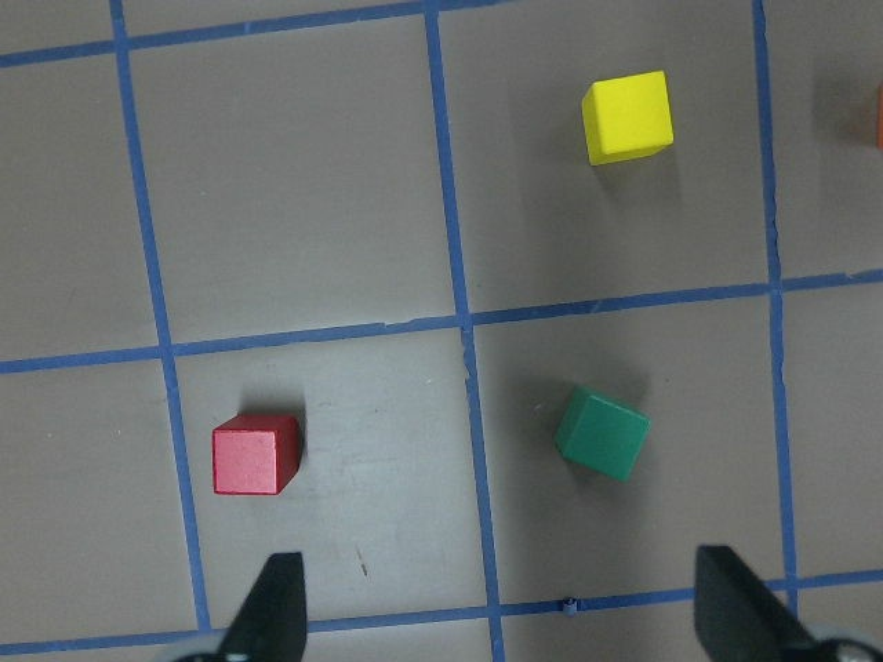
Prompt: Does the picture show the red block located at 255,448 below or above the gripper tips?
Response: Above.

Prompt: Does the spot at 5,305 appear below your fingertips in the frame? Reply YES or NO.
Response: NO.

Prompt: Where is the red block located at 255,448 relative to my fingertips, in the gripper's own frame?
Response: 152 millimeters to the left, then 60 millimeters down, then 296 millimeters forward.

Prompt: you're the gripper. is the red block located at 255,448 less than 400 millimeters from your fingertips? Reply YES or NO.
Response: YES.

